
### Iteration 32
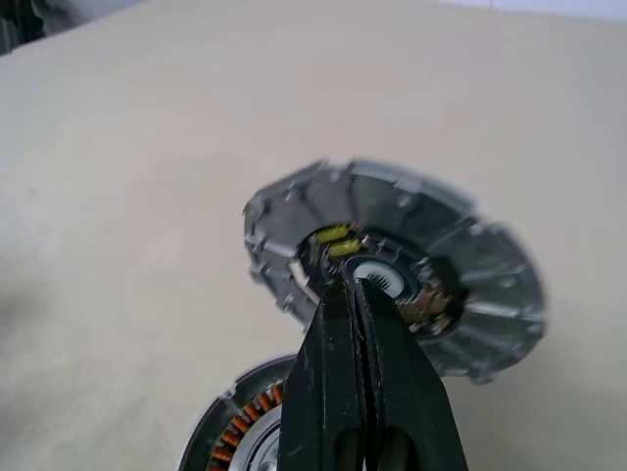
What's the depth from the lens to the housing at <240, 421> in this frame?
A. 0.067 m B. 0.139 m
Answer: B. 0.139 m
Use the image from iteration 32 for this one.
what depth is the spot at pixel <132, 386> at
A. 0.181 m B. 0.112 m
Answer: A. 0.181 m
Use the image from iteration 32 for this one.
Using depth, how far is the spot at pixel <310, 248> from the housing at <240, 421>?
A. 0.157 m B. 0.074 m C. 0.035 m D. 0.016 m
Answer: B. 0.074 m

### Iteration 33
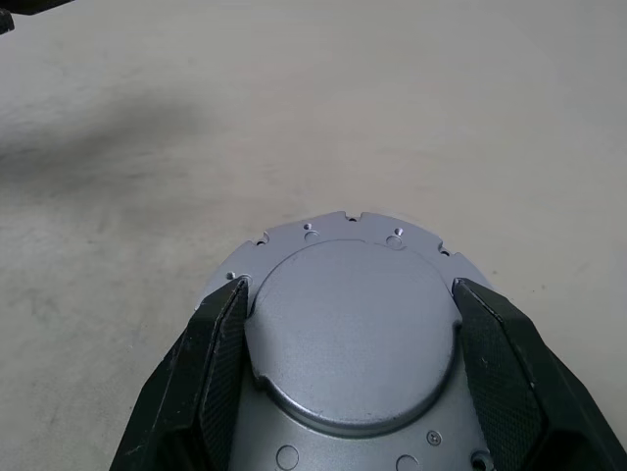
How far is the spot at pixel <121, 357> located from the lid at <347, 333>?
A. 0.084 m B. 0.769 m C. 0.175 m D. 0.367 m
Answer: A. 0.084 m
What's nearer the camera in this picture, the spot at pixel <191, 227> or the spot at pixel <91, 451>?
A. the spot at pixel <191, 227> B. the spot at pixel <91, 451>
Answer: B. the spot at pixel <91, 451>
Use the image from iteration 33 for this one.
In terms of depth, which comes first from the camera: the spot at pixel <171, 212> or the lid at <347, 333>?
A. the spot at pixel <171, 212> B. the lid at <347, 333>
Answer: B. the lid at <347, 333>

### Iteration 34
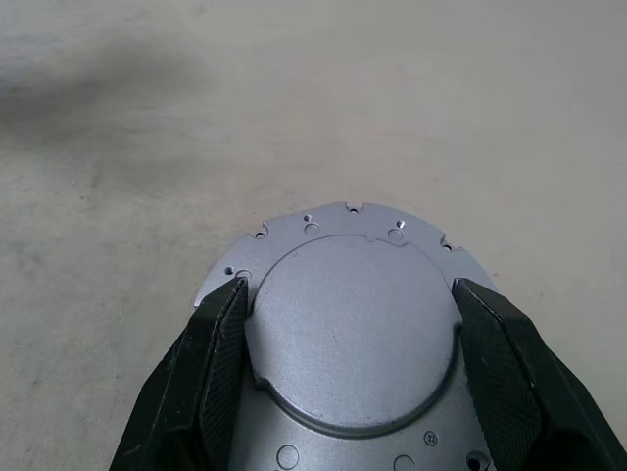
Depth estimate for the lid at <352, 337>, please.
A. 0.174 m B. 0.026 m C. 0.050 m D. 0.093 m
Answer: D. 0.093 m
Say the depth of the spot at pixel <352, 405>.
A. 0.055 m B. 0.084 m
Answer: B. 0.084 m

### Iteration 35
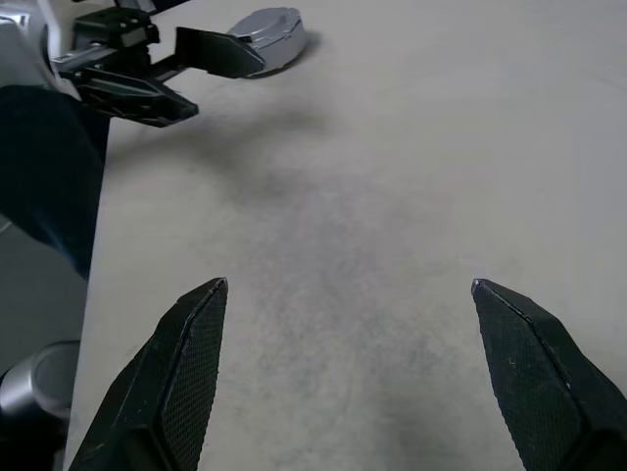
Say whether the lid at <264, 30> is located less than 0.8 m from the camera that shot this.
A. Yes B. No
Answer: A. Yes
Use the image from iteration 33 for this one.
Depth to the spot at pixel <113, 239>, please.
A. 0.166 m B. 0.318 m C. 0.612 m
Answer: A. 0.166 m
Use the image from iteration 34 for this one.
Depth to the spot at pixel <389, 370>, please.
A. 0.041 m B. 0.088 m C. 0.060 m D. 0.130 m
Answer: B. 0.088 m
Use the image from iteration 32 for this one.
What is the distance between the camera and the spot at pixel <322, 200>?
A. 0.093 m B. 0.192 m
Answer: A. 0.093 m
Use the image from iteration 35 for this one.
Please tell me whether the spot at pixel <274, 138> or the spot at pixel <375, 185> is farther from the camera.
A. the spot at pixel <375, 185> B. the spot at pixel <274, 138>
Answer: B. the spot at pixel <274, 138>
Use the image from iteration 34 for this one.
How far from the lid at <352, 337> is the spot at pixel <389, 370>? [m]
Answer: 0.011 m.
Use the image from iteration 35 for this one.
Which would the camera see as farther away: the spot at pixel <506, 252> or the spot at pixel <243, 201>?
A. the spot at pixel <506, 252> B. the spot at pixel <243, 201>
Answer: B. the spot at pixel <243, 201>
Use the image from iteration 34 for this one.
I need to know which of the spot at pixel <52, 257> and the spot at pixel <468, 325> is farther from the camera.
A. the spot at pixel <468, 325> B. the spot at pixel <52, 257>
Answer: B. the spot at pixel <52, 257>
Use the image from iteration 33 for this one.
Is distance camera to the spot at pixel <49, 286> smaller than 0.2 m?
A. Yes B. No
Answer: A. Yes
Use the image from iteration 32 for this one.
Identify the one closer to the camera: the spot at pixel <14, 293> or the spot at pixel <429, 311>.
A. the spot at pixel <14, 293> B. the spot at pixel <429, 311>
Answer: B. the spot at pixel <429, 311>
